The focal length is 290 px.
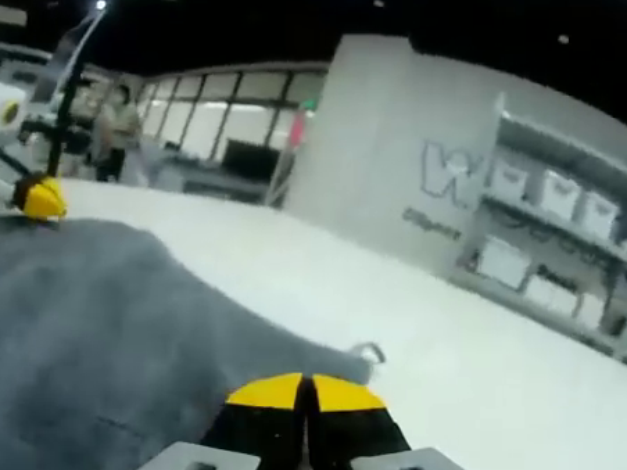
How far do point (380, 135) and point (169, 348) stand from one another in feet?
8.96

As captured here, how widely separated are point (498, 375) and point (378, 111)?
8.679 ft

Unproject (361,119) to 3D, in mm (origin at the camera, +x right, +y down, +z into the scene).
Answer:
(455, -1077, 2598)

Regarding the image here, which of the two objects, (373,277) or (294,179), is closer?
(373,277)

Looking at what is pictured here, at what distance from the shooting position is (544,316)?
5.190ft

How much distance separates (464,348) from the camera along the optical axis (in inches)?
13.07

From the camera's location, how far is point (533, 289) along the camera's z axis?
1.66 meters

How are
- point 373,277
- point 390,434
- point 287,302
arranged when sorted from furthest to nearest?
point 373,277 → point 287,302 → point 390,434

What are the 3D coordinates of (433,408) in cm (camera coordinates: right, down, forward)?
(9.7, 13.6, 19.1)

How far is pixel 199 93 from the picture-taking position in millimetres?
4632

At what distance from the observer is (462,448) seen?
0.478ft

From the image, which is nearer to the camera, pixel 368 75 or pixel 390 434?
pixel 390 434

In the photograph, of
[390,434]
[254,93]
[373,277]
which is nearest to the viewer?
[390,434]

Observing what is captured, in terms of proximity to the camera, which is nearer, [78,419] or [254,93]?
[78,419]

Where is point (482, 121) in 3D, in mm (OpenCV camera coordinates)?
(1520, -1022, 2200)

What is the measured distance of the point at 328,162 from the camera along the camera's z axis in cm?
271.3

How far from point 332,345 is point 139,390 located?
178 mm

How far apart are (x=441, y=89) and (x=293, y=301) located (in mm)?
2779

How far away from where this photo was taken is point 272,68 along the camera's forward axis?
12.591ft

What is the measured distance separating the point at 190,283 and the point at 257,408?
0.598 feet

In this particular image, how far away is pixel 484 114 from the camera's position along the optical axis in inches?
85.93

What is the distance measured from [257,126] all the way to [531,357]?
4.24m

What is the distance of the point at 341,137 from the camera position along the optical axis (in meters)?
2.67
